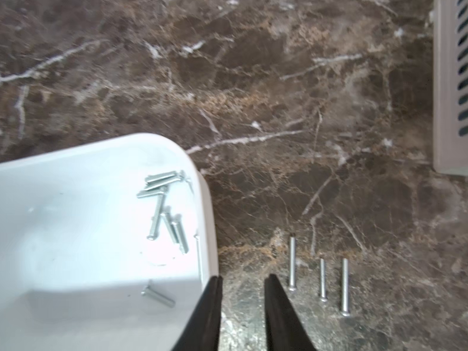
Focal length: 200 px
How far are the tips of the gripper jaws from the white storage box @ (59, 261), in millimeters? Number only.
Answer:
240
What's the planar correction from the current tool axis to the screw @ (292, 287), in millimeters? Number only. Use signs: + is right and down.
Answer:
[47, 80]
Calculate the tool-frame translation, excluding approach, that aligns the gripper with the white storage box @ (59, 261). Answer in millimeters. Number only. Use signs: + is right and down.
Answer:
[-201, 92]
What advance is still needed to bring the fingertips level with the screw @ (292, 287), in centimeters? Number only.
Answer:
5.8
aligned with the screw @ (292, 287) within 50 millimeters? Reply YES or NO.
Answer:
NO.
